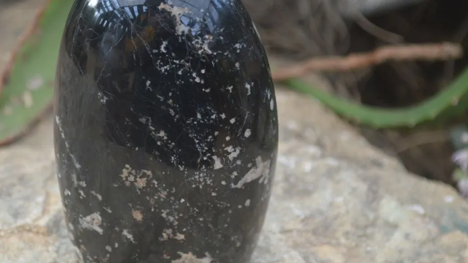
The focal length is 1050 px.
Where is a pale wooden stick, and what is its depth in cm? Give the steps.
Location: (370, 59)
Opposite edges: (271, 73), (461, 48)
Size in the image = √((461 − 271)² + (73 − 48)²) = 192 px
Physical size ≈ 8.9 cm
Depth = focal length × physical size ÷ size in the image = 1050 × 8.9 ÷ 192 = 48.7 cm
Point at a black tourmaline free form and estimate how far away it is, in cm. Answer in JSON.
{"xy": [161, 125], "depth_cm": 34.1}
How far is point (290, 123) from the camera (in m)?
0.48
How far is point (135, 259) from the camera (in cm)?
36.2
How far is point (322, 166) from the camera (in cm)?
44.6
